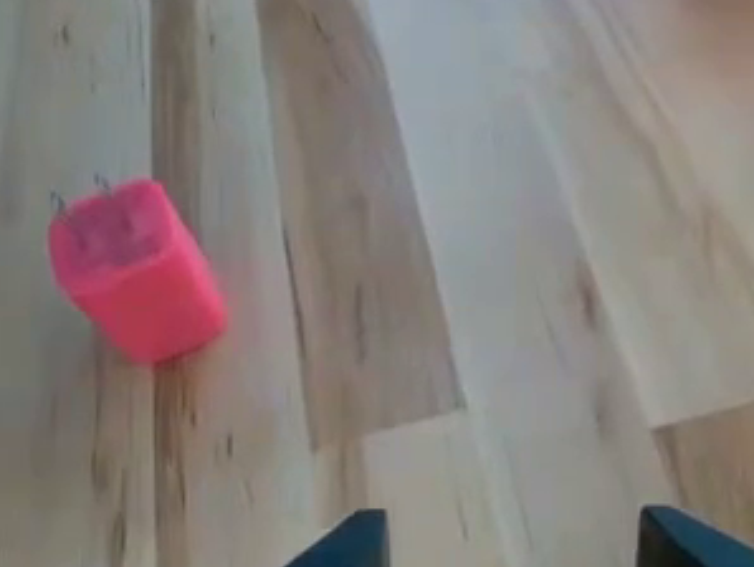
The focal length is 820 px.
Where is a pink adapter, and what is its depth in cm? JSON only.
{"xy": [135, 279], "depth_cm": 21.4}
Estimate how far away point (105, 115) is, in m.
0.306
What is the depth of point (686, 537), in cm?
9.4
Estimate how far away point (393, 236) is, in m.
0.255
